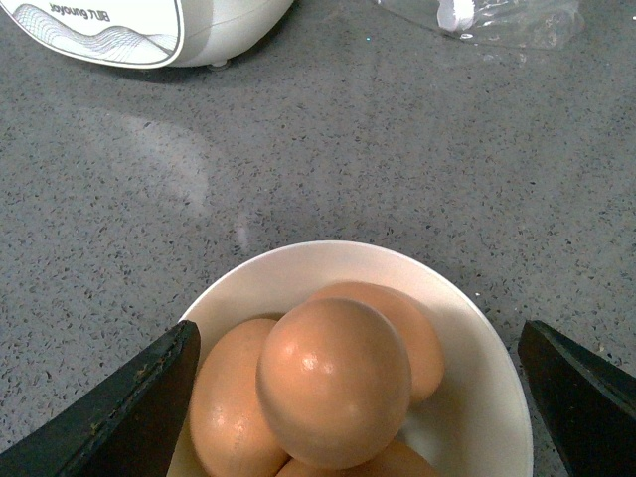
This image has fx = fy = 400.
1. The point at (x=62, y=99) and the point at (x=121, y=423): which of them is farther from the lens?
The point at (x=62, y=99).
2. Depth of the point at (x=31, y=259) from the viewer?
About 8.2 in.
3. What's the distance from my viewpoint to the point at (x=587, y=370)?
About 3.1 in.
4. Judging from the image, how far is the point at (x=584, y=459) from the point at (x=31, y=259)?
About 9.7 in.
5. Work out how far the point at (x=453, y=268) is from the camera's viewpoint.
About 7.8 in.
